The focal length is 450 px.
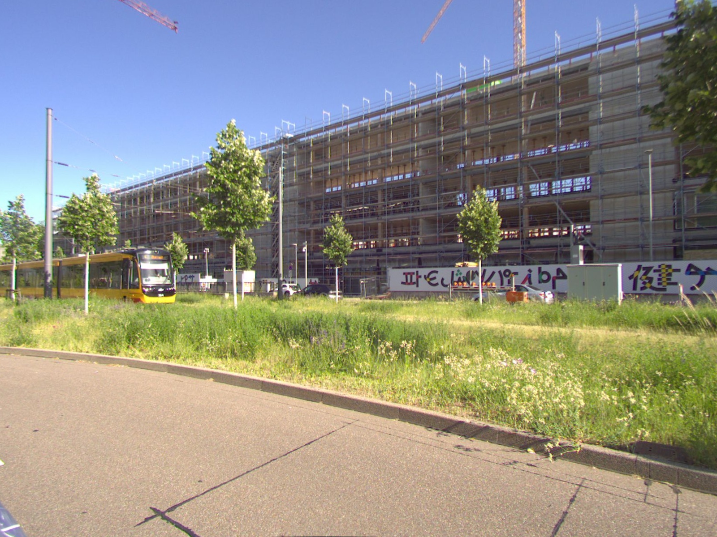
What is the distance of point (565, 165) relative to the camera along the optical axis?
42.0 m

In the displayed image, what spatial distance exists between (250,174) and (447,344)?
6.41m

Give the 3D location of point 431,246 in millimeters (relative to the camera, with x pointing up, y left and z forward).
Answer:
(2280, -7556, 47504)

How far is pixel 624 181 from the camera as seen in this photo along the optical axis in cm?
3756

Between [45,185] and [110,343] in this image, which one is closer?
[110,343]

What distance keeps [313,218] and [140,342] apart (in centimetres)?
5084

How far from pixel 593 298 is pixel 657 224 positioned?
19163 millimetres

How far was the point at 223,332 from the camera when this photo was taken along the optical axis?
27.6 feet

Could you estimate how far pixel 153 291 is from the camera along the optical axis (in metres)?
24.7

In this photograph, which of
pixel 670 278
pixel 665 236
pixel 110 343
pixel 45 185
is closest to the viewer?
pixel 110 343

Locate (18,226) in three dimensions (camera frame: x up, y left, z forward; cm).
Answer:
(221, 1836, 2295)

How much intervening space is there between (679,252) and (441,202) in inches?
919

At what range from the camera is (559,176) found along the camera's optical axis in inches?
1797

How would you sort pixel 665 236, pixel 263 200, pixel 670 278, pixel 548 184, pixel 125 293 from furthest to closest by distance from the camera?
pixel 548 184 > pixel 665 236 > pixel 670 278 > pixel 125 293 > pixel 263 200

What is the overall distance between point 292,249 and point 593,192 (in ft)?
115

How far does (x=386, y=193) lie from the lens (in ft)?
162

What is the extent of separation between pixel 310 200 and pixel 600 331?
47.0m

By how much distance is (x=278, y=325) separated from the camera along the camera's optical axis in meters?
9.77

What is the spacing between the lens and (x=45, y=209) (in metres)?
20.6

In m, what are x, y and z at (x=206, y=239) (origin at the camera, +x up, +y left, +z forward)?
(4.74, 25.36, 72.87)

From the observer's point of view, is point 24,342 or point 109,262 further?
point 109,262

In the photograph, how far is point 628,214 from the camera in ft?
122
